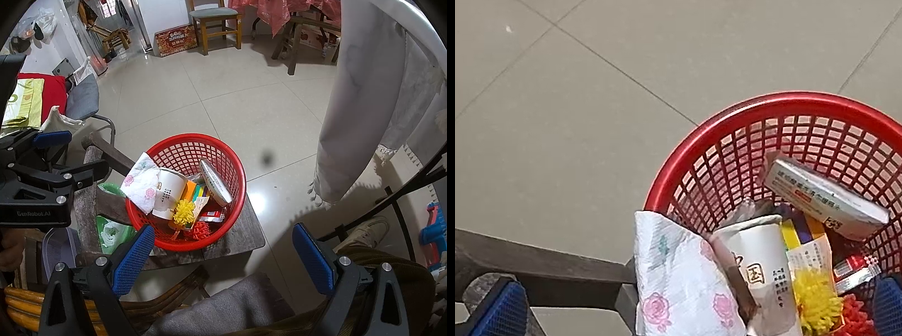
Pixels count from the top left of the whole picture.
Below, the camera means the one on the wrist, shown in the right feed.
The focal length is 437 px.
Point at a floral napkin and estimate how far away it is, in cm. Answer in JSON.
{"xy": [687, 292], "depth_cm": 25.2}
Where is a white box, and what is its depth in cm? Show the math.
Position in the image: (824, 195)
Edges: (764, 170), (879, 230)
Span in pixels = √((879 - 764)² + (230 - 170)²) = 130 px
Physical span ≈ 10.2 cm
Distance = focal length · physical span / span in pixels = 437 · 10.2 / 130 = 34.3 cm
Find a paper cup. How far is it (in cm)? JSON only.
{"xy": [761, 277], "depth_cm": 26.5}
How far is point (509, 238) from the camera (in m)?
0.743
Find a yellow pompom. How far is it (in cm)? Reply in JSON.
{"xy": [818, 306], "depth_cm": 27.9}
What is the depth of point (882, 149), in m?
0.320
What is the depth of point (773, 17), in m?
0.902
